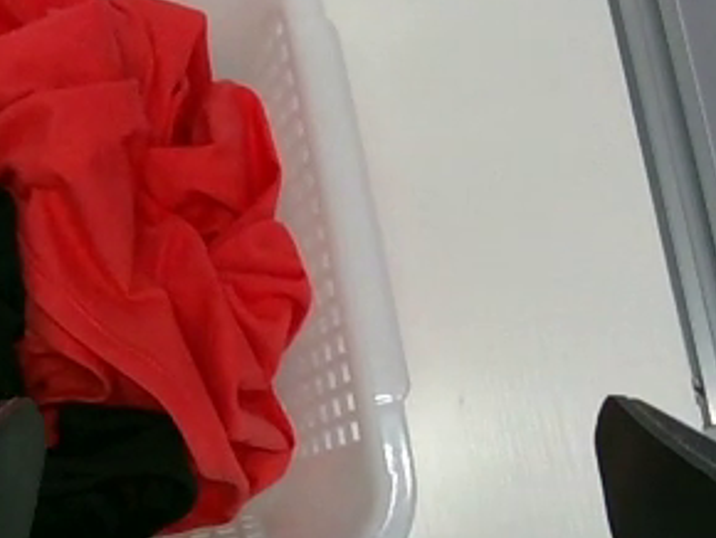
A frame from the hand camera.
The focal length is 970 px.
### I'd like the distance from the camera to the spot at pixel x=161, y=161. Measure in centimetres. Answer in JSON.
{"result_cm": 34.7}

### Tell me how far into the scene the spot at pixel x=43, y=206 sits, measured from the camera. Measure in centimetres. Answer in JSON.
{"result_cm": 31.2}

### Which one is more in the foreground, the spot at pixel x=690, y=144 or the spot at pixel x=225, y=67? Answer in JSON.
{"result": "spot at pixel x=225, y=67"}

